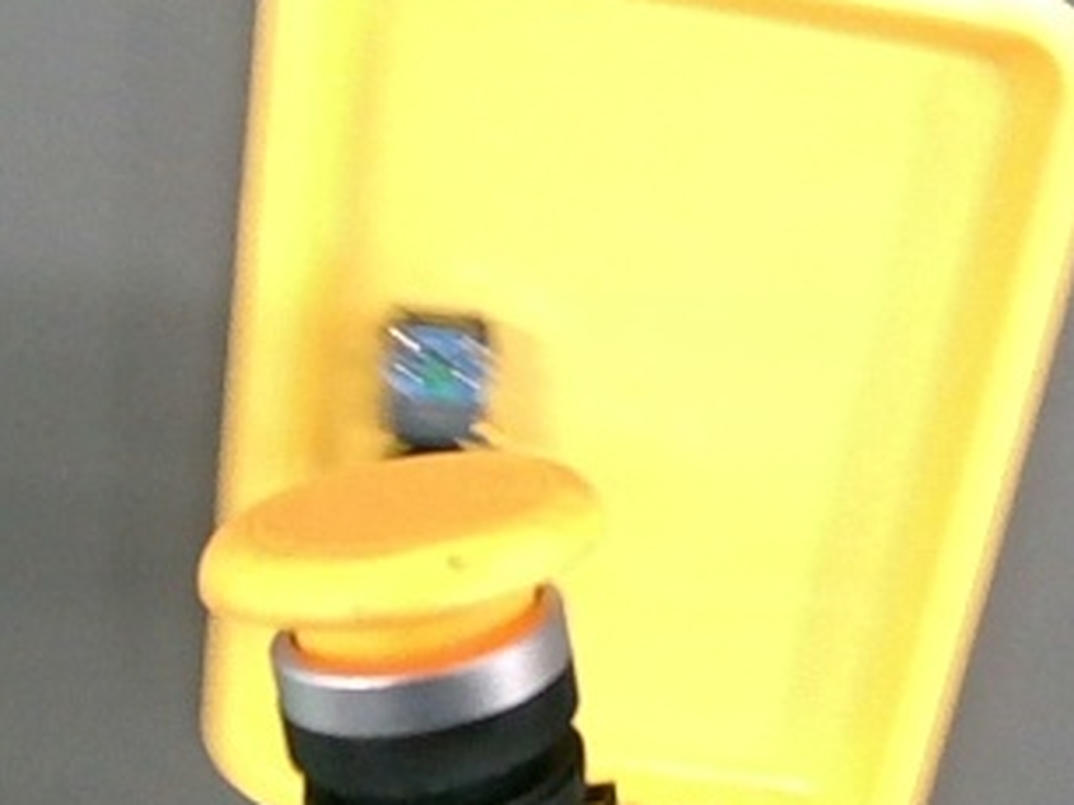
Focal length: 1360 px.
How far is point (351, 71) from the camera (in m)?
0.443
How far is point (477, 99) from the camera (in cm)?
45.0
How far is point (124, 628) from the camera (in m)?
0.516
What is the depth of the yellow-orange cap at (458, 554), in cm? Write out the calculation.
Actual span ≈ 4.0 cm
Endpoints: (205, 596), (598, 531)
Apparent span = √((598 − 205)² + (596 − 531)²) = 398 px
Distance from the camera = focal length × actual span / apparent span = 1360 × 4.0 / 398 = 13.7 cm
